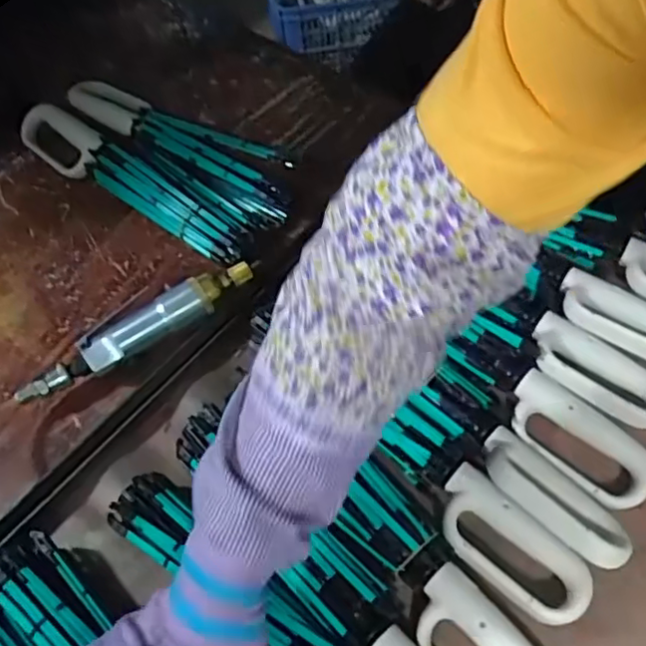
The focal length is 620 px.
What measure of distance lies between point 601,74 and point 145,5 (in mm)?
925

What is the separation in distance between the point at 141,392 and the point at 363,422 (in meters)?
0.295

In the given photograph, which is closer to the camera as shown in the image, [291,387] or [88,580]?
[291,387]

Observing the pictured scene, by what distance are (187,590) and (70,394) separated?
26.5cm

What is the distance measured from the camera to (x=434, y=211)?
0.276 meters

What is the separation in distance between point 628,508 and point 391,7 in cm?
137.8

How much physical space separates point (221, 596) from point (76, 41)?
72.9cm

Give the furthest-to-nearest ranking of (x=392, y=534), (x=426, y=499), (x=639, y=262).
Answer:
1. (x=639, y=262)
2. (x=426, y=499)
3. (x=392, y=534)

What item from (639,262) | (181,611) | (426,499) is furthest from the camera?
(639,262)

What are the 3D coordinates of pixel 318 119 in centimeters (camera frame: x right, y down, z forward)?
(-0.5, -24.8, 75.1)

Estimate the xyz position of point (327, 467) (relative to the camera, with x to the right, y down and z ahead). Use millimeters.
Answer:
(3, 84, 360)

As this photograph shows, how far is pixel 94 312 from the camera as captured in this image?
633 mm

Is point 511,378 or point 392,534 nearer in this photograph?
point 392,534

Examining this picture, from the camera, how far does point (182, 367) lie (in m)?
0.585

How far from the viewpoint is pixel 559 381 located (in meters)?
0.530

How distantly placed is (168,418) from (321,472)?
0.256 metres

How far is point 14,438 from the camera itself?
0.553 metres

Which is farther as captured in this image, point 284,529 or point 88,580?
point 88,580

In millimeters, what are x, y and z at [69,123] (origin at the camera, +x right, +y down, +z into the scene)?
(-295, -233, 718)

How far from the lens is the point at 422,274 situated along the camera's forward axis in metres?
0.289

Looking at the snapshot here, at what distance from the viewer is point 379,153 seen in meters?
0.304

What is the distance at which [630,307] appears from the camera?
56.5 cm

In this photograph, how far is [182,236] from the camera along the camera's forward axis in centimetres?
65.2
